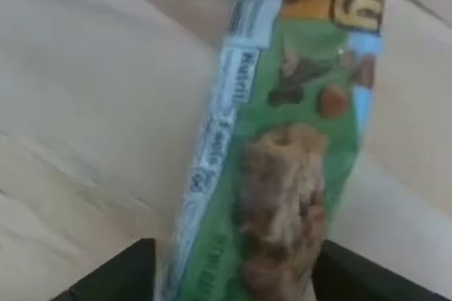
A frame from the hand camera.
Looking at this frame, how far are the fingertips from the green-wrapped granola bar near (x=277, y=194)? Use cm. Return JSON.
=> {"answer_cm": 3.0}
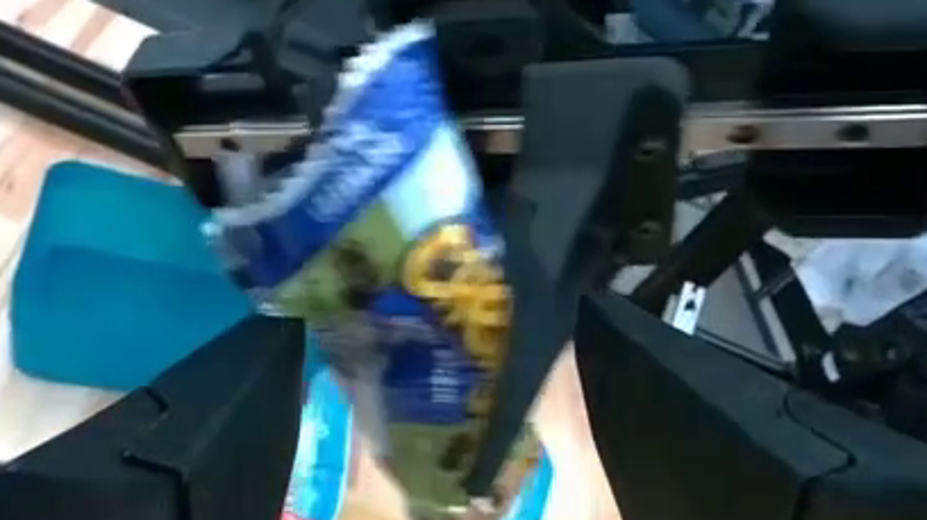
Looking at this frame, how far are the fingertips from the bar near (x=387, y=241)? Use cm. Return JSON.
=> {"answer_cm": 2.2}
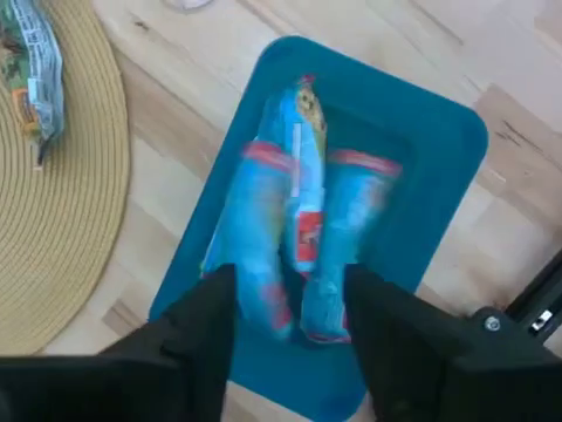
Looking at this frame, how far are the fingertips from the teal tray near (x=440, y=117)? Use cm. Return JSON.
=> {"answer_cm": 14.7}
